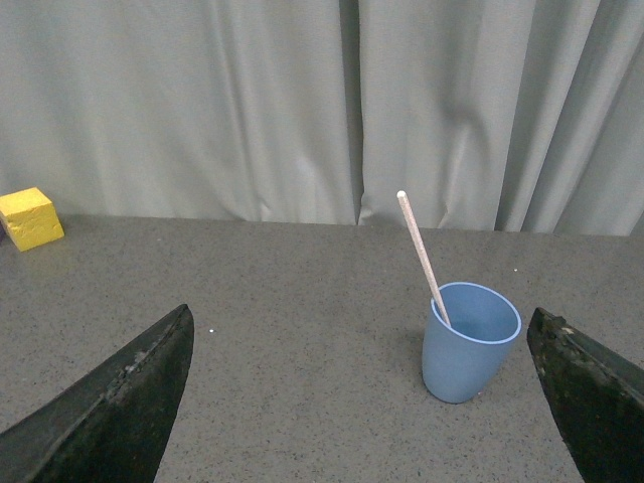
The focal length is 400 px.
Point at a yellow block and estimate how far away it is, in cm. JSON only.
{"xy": [30, 217], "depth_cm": 56.1}
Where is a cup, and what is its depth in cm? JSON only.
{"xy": [469, 340], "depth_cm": 32.4}
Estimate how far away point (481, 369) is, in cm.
34.8
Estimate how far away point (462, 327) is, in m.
0.397
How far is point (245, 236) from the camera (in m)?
0.644
